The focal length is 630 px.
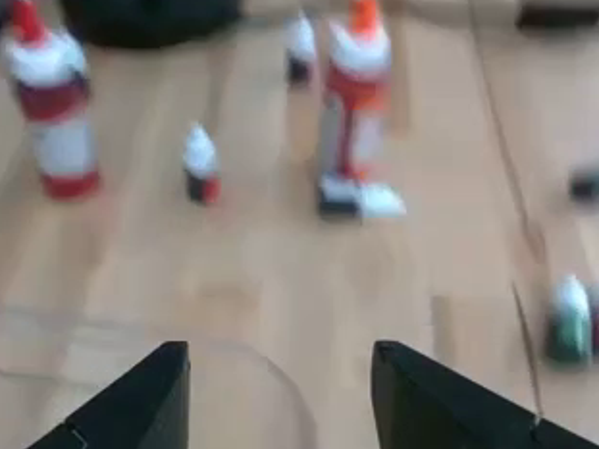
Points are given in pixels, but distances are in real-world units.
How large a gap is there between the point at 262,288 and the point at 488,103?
22.7cm

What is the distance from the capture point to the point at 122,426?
2.76 inches

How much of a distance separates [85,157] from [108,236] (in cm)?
4.7

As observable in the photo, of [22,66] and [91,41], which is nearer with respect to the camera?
[22,66]

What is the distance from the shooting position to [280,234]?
0.358 m

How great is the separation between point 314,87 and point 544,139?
0.156 m

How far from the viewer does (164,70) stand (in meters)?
0.466

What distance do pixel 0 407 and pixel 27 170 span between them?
6.55 inches

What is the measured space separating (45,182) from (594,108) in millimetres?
367

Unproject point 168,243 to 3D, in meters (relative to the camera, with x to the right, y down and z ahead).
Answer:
(-0.074, 0.011, 0.348)

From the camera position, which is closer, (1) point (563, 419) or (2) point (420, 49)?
(1) point (563, 419)

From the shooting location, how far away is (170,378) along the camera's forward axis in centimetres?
8.6

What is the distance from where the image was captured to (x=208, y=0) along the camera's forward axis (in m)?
0.497

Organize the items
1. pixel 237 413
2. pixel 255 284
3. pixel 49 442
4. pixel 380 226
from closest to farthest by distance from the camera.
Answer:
1. pixel 49 442
2. pixel 237 413
3. pixel 255 284
4. pixel 380 226

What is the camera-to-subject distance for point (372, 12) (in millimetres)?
319

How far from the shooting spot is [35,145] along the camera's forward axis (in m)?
0.341

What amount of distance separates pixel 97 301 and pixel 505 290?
0.214 metres

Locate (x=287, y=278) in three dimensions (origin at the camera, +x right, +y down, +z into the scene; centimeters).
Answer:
(-0.7, 2.9, 33.6)

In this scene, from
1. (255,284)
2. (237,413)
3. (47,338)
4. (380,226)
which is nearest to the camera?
(237,413)

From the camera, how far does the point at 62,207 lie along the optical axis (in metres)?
0.362

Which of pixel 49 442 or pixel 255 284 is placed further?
pixel 255 284

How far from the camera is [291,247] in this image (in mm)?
351

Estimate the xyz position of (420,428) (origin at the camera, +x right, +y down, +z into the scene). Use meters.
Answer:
(0.017, 0.030, 0.091)
